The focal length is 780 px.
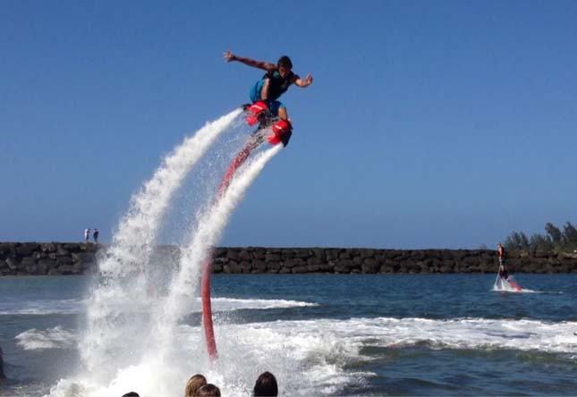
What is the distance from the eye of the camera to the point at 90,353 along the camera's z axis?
42.2 ft

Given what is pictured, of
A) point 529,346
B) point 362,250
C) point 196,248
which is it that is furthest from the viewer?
point 362,250

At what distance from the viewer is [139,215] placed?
36.2 ft

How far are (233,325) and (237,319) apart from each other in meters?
2.39

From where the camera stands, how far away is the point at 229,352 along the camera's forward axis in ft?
49.5

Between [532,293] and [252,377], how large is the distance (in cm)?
2778

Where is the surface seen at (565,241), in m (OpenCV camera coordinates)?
(26.32, 4.12, 74.44)

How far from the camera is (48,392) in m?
11.7

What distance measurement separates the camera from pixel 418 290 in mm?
40344

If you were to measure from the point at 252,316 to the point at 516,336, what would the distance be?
29.9ft

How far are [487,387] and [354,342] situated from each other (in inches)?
209

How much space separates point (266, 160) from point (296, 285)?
115 feet

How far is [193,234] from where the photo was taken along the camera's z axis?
413 inches

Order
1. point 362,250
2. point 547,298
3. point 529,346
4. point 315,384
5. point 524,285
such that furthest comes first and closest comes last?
point 362,250, point 524,285, point 547,298, point 529,346, point 315,384

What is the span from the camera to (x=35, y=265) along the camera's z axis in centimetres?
4784

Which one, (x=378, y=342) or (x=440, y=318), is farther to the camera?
(x=440, y=318)

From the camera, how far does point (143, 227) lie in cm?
1103

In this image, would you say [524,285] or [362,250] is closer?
[524,285]

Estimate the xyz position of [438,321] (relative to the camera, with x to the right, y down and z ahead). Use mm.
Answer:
(4443, 3636, 23188)

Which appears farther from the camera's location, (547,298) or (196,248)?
(547,298)

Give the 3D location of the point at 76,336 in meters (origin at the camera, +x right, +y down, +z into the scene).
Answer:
(-5.08, 3.31, 18.80)

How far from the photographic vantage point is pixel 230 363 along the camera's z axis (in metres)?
13.5

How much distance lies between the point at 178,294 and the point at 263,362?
392 cm
